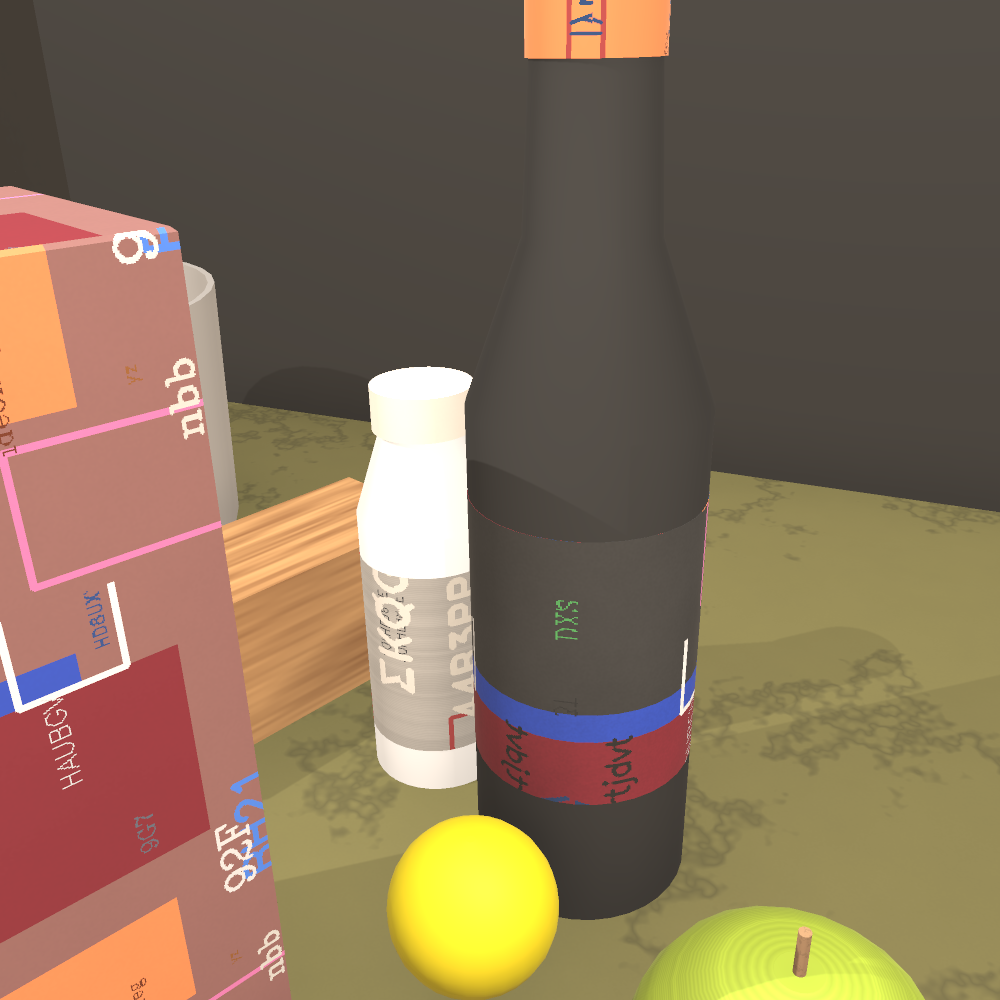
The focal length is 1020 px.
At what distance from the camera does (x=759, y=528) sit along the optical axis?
1.602 ft

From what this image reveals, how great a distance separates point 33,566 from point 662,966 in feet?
0.464

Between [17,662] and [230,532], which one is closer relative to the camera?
[17,662]

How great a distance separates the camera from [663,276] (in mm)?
221

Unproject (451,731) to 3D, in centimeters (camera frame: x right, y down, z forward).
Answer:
(-1.5, 7.2, 31.6)

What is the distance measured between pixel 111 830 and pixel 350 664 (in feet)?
0.626

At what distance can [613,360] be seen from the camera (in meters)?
0.216

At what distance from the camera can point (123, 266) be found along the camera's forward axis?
0.496 ft

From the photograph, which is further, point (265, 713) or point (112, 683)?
point (265, 713)

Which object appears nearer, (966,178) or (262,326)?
(966,178)

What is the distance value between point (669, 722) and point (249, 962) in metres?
0.113

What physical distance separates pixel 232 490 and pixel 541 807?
0.288m

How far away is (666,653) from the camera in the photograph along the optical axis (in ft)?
0.810

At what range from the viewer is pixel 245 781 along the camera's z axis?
0.198 meters

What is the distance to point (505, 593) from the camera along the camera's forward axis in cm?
24.3

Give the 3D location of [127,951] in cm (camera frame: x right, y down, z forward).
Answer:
(-7.0, 8.4, 19.0)

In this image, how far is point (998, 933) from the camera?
0.884 feet

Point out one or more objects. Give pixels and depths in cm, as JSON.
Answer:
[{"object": "ball", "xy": [472, 907], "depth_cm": 23.4}]
